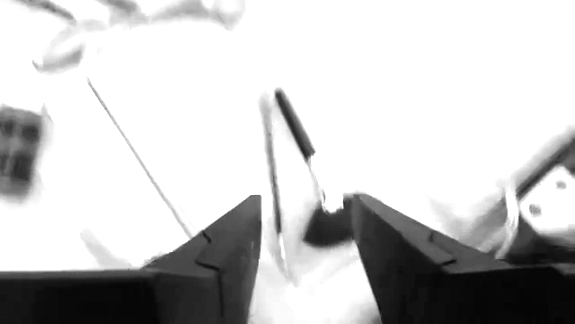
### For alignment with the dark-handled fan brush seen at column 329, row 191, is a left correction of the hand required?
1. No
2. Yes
1.

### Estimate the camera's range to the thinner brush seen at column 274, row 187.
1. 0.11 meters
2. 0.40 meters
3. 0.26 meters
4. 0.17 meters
3.

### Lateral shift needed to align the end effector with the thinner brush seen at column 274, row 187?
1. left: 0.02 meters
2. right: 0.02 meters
1.

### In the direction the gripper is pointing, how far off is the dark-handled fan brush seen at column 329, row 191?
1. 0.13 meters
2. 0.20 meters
1.

